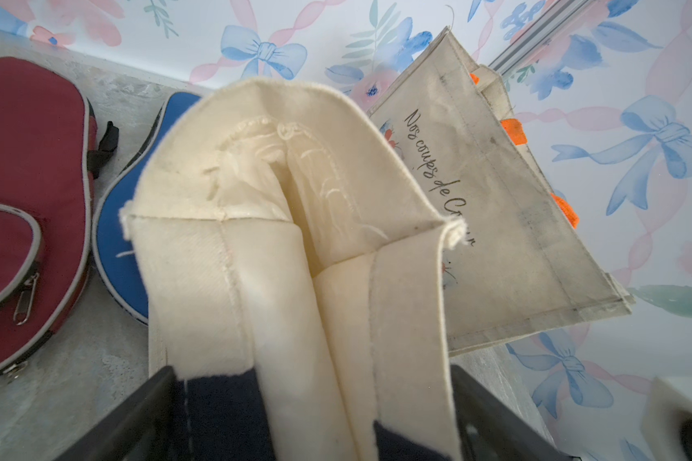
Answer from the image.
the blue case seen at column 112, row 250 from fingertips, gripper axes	17.4 centimetres left, then 4.1 centimetres down, then 14.0 centimetres forward
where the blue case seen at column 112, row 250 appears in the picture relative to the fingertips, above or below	above
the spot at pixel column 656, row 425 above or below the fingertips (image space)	below
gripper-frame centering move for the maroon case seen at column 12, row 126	25.7 centimetres left, then 5.0 centimetres up
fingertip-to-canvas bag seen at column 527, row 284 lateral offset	19.0 centimetres right
